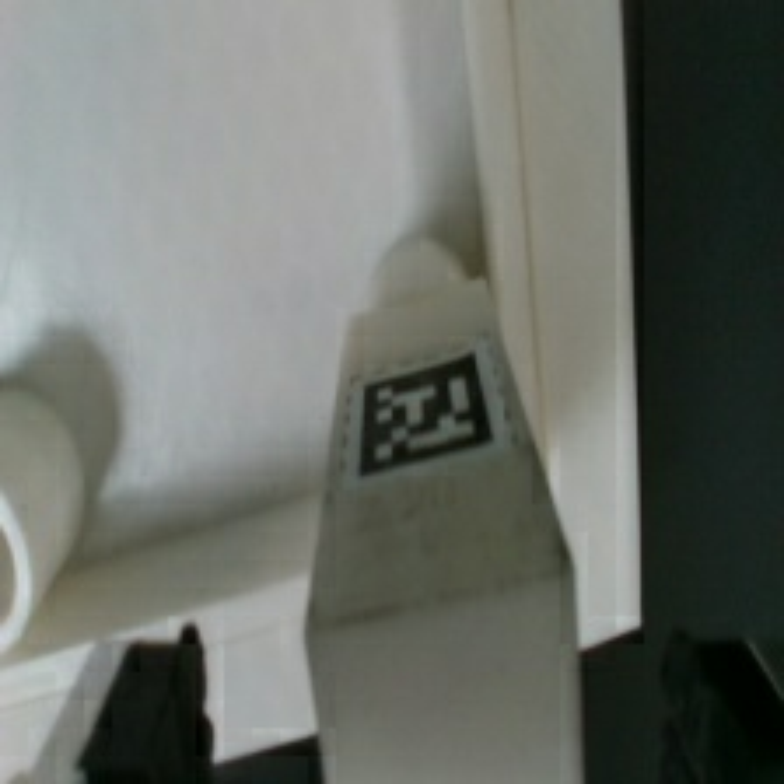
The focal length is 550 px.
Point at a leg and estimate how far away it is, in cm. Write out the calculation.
Position in the image: (439, 526)
Edge pixels: (323, 512), (554, 512)
Span in pixels = 554 - 323 = 231 px
Real span ≈ 3.0 cm
Depth = focal length * real span / span in pixels = 550 * 3.0 / 231 = 7.1 cm
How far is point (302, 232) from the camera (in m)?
0.141
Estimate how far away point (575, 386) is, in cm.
12.5
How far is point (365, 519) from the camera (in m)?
0.072
